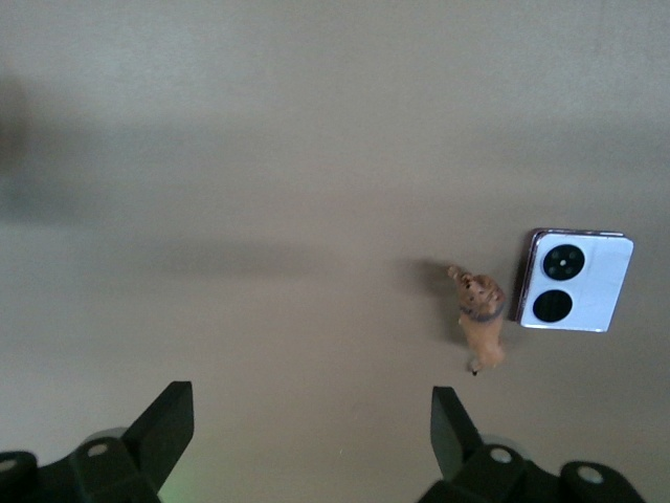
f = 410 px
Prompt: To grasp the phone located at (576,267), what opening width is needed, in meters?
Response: 0.078m

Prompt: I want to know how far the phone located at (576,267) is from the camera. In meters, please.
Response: 0.326m

